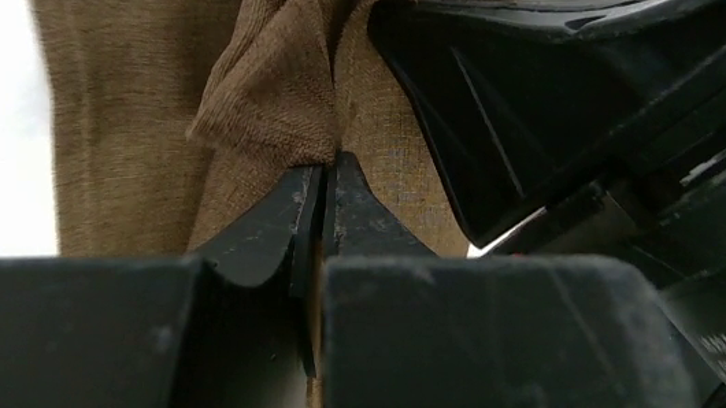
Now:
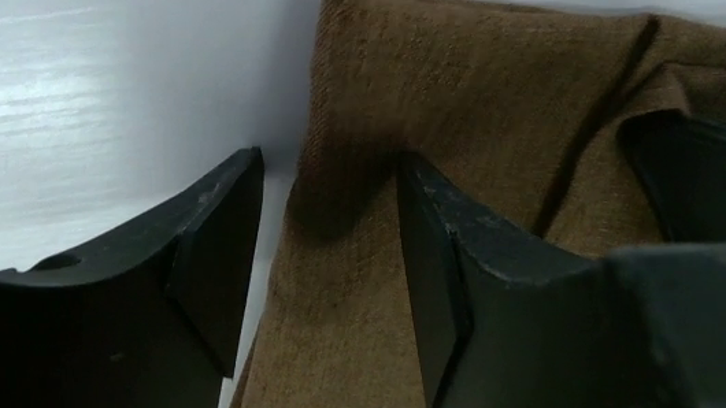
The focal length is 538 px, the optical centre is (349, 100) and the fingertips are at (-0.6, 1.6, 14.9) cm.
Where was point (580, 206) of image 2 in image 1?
[350, 106]
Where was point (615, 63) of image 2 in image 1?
out of view
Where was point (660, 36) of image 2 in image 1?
out of view
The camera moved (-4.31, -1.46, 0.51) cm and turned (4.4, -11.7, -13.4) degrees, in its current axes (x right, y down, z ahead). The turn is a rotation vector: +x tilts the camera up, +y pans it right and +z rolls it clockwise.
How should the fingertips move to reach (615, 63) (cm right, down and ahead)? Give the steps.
In image 1: out of view, so can't triangulate
Depth ≈ 15.7 cm
Right of the camera = (x - centre x) · depth / focal length = (615 - 349) · 15.7 / 538 = 7.8 cm
Down from the camera = (y - centre y) · depth / focal length = (63 - 100) · 15.7 / 538 = -1.1 cm
From the fingertips = (right, down, depth) - fingertips = (7.8, -1.1, 15.7) - (-0.6, 1.6, 14.9) = (8.4, -2.7, 0.8) cm
Between the fingers? no
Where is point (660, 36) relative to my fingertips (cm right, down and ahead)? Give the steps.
In image 1: out of view, so can't triangulate
Depth ≈ 15.6 cm
Right of the camera ≈ 9.2 cm
Down from the camera ≈ -1.9 cm
From the fingertips = (right, down, depth) - fingertips = (9.2, -1.9, 15.6) - (-0.6, 1.6, 14.9) = (9.8, -3.5, 0.7) cm
Between the fingers? no
